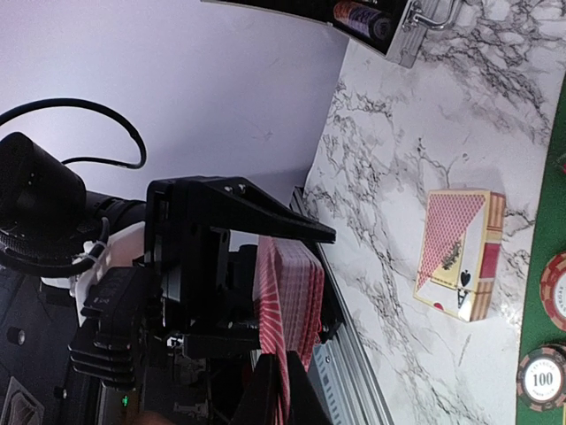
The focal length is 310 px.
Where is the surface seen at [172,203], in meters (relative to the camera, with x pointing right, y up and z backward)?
(-0.054, 0.004, -0.153)

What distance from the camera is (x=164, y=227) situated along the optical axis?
15.7 cm

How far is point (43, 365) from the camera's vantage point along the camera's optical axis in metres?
2.771

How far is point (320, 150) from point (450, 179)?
30.6cm

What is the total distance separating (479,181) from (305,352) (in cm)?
18.0

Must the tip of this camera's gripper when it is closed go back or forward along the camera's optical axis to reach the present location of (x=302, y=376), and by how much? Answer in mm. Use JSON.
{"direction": "back", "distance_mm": 18}

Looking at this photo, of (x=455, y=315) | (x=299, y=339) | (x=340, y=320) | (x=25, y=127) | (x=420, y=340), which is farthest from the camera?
(x=25, y=127)

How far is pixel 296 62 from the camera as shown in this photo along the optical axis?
1.588 ft

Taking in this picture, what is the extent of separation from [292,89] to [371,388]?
475 millimetres

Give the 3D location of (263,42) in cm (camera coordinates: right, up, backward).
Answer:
(-2.0, 27.9, -45.5)

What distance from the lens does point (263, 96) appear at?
0.513 metres

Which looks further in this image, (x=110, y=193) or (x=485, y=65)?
(x=110, y=193)

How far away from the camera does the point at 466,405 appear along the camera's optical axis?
0.167 m

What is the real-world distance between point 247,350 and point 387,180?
23.7 cm

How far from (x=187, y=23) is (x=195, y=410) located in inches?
122.28

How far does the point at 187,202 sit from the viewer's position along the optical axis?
5.97 inches

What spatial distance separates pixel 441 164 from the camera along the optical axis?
0.238 meters

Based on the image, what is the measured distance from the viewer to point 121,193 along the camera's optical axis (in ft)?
1.885

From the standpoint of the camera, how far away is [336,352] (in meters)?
0.382

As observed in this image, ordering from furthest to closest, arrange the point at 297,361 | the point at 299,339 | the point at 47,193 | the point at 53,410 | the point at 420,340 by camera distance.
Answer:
the point at 53,410, the point at 420,340, the point at 47,193, the point at 299,339, the point at 297,361

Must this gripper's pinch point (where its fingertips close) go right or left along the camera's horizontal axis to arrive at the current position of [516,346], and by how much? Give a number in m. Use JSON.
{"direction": "right", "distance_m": 0.156}

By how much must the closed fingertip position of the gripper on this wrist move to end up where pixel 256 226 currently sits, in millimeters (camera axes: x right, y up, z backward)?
(-11, 44, -61)

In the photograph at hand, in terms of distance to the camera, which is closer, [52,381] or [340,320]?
[340,320]

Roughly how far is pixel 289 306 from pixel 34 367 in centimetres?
425.9

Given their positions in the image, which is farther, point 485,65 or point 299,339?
point 485,65

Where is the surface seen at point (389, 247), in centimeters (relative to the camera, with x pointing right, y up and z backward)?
(12.0, -3.9, -30.4)

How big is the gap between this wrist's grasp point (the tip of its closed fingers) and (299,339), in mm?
28
